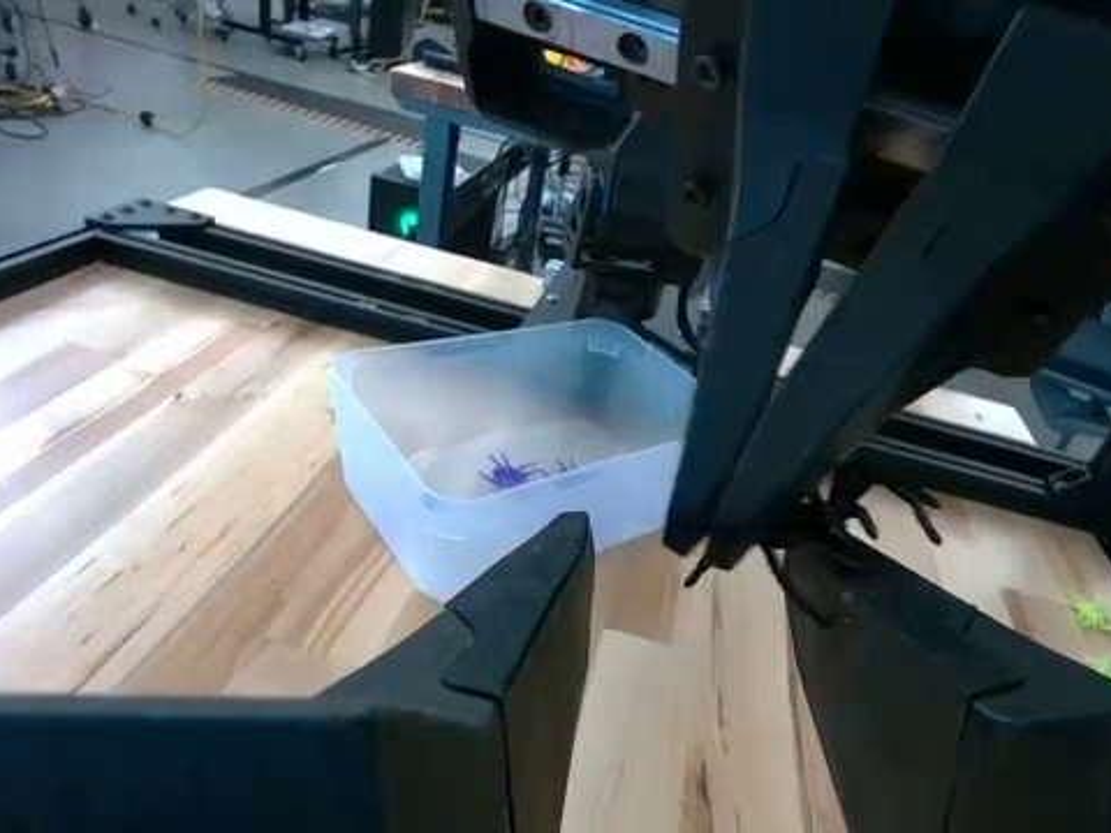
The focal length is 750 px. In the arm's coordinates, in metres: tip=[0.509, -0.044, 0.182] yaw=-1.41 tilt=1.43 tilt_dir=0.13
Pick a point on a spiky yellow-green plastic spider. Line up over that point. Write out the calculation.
Spiky yellow-green plastic spider: pixel (1093, 616)
Where the gripper would land: (696, 553)
Error right in the image ≈ 0.308 m
Error up in the image ≈ 0.246 m, after correcting for the viewing angle (in raw pixels, the point is below the landing spot)
Image right, in the arm's axes = (cos(yaw), sin(yaw)) = (cos(-1.41), sin(-1.41)) = (0.160, -0.987)
Image up, in the arm's axes = (-sin(yaw), cos(yaw)) = (0.987, 0.160)
Move = error right * image right + error up * image up = 0.308 * (0.160, -0.987) + 0.246 * (0.987, 0.160) = (0.292, -0.265) m
New position = tip + move = (0.509, -0.044) + (0.292, -0.265) = (0.801, -0.309) m
Length of the move = sqrt(0.292^2 + (-0.265)^2) = 0.394 m
Lined up before the move (within 0.02 m)? 0.394 >= 0.02, so no
